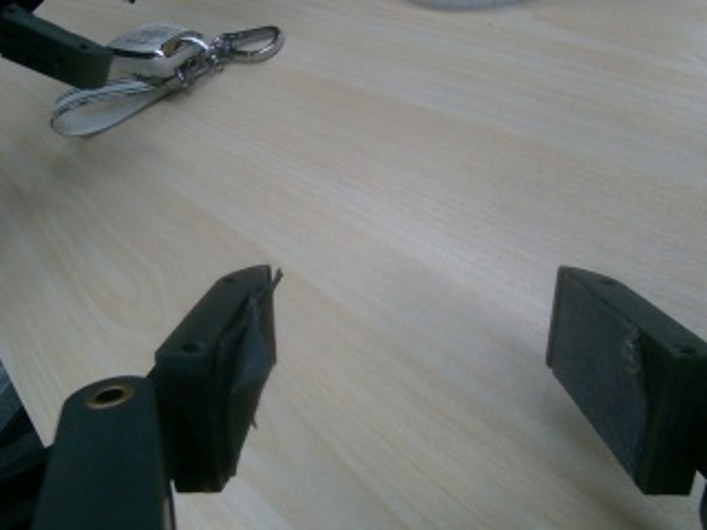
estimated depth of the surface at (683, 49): 15.4 centimeters.
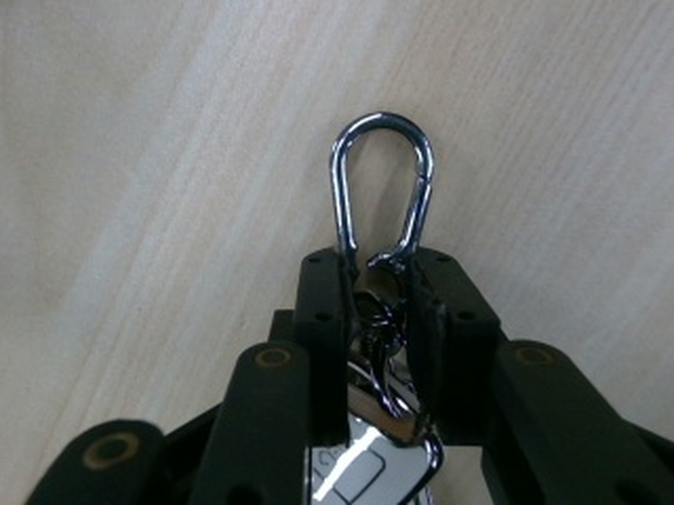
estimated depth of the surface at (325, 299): 7.8 centimeters.
